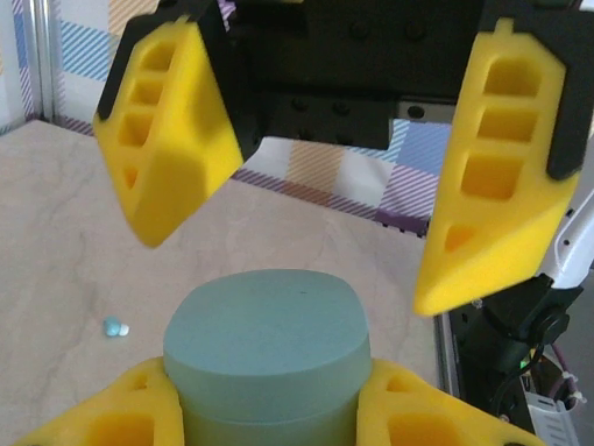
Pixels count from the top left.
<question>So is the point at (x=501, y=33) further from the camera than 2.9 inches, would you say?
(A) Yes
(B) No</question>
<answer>(A)</answer>
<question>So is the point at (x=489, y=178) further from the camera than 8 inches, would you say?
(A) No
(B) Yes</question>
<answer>(A)</answer>
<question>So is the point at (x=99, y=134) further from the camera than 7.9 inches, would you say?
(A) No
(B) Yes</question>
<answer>(A)</answer>
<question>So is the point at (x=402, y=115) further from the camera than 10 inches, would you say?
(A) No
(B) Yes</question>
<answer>(A)</answer>
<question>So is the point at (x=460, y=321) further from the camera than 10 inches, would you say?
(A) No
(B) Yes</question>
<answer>(B)</answer>
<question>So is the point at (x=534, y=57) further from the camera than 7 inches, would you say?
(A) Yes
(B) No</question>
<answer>(B)</answer>
